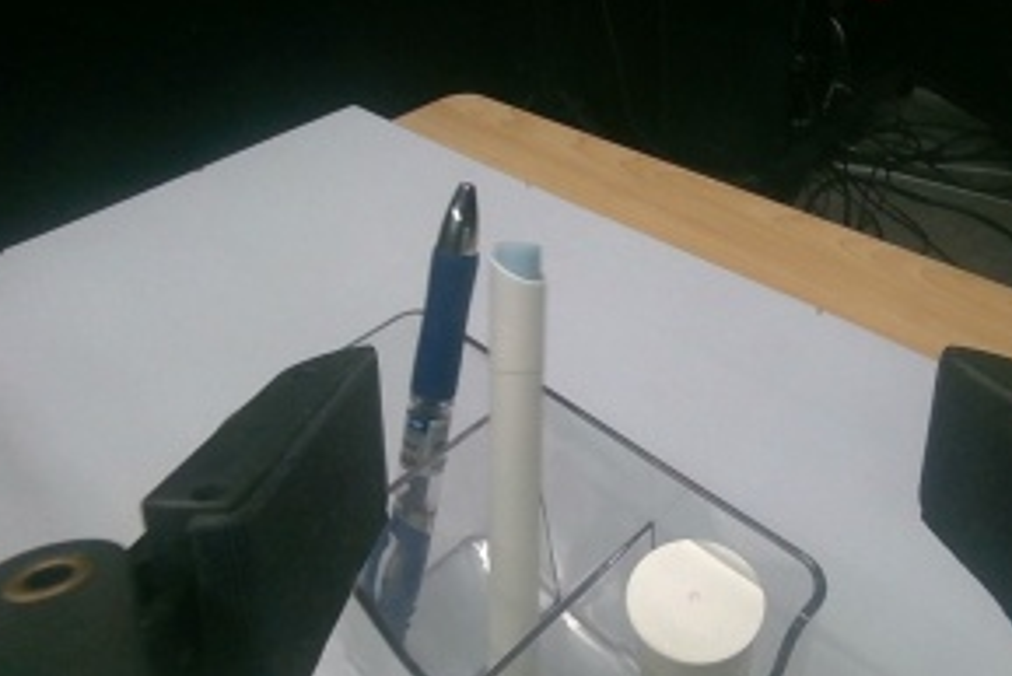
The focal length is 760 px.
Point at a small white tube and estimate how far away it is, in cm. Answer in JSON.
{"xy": [695, 597], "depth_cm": 15.1}
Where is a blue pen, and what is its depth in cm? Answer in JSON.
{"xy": [407, 516], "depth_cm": 17.0}
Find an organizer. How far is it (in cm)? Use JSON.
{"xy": [621, 506], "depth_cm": 17.8}
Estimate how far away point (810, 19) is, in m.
1.669
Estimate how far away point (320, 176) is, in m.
0.497
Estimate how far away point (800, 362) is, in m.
0.328
